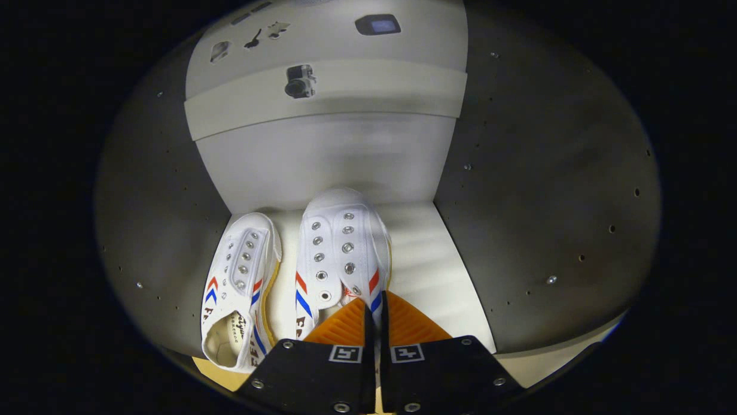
Query: The shoe cabinet at 539,187 from the spot at 468,297, distance? Answer in a sentence.
Result: The shoe cabinet at 539,187 and the spot at 468,297 sit about 0.152 metres from each other.
Query: What distance separates the shoe cabinet at 539,187 from the camera? Answer in a sentence.
Result: The scene depth at the shoe cabinet at 539,187 is 0.098 metres.
Query: Does the camera see the spot at 336,114 at a greater distance than the spot at 501,114? Return a boolean.
Result: True
Query: Find the depth of the spot at 479,279. Answer in a sentence.
Result: The depth of the spot at 479,279 is 0.174 metres.
